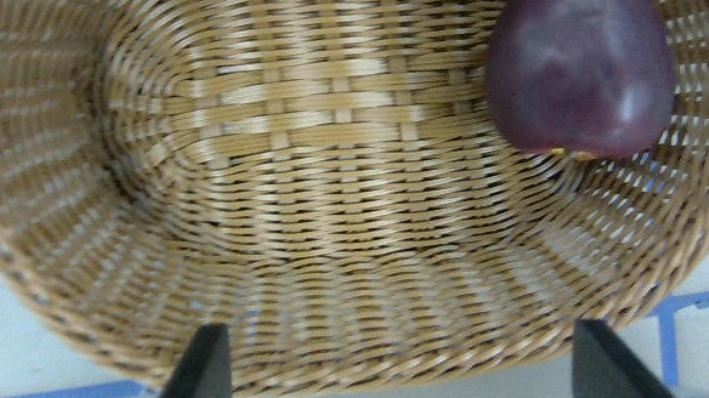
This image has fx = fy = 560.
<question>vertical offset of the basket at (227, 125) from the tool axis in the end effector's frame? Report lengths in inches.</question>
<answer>1.9 inches up.</answer>
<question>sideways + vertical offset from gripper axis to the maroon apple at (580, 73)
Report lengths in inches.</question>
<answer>3.1 inches right, then 3.0 inches up.</answer>
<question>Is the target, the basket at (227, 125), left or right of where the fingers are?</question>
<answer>Left.</answer>
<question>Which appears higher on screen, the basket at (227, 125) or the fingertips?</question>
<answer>The basket at (227, 125).</answer>
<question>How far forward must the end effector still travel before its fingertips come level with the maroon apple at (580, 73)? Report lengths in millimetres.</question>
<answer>75 millimetres.</answer>
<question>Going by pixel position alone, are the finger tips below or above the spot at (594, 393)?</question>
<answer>Above.</answer>
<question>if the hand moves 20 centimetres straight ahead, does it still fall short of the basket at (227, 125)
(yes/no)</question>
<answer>No.</answer>
